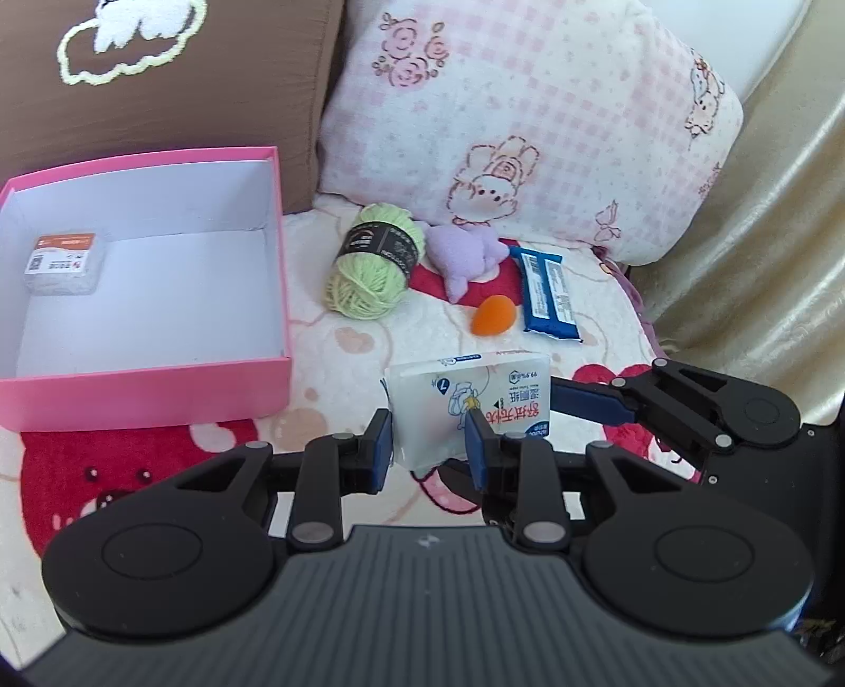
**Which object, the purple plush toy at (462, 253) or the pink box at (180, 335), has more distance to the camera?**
The purple plush toy

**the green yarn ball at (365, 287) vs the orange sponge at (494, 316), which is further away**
The orange sponge

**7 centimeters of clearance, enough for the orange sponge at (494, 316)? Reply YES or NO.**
YES

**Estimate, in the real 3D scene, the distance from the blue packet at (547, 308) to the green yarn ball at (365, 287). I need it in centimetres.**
Around 22.8 centimeters

